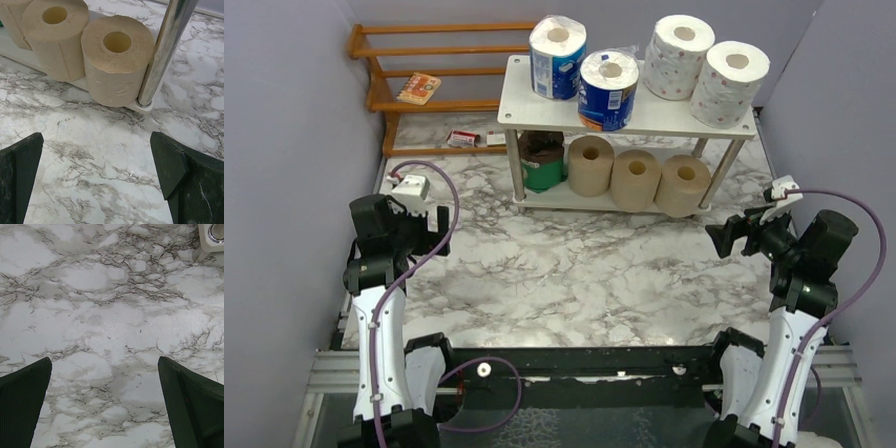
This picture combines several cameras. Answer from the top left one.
the tan rolls seen at (x=116, y=58) forward distance from tips along the tool axis: 14.0 centimeters
lateral correction for the tan rolls seen at (x=116, y=58): right by 2.4 centimeters
fingertips to the silver shelf leg seen at (x=165, y=51): 13.2 centimeters
